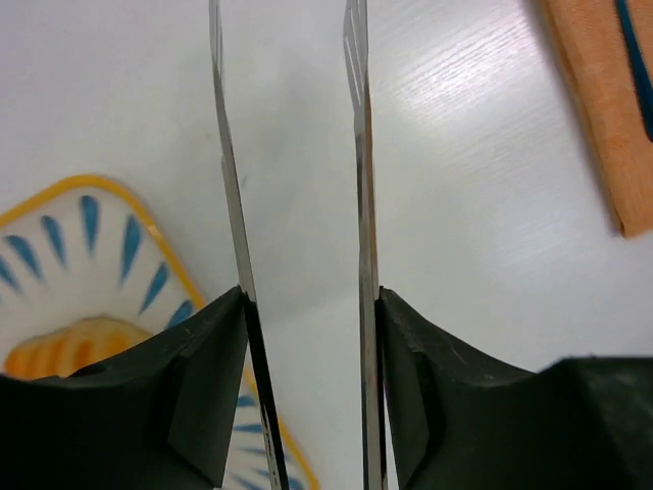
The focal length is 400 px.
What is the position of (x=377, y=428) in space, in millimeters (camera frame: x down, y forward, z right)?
(84, 182, 21)

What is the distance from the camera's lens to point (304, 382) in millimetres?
338

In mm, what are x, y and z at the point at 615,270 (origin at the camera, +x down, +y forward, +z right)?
(17, 282, 203)

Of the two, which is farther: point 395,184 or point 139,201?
point 139,201

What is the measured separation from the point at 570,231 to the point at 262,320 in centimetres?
23.6

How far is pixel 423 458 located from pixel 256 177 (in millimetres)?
232

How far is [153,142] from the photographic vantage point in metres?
0.279

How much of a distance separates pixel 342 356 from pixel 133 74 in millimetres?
257

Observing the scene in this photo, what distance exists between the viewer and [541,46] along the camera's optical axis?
238 millimetres

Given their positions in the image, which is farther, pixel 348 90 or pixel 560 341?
pixel 560 341

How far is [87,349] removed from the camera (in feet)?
1.080

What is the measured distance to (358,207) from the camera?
283 mm

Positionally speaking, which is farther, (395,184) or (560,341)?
(560,341)

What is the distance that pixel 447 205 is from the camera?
277 millimetres

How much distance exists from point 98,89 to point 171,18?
7.1cm

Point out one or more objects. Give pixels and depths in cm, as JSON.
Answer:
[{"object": "bread", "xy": [69, 355], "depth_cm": 33.1}]

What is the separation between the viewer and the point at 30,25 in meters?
0.260

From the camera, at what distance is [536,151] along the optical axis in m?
0.259
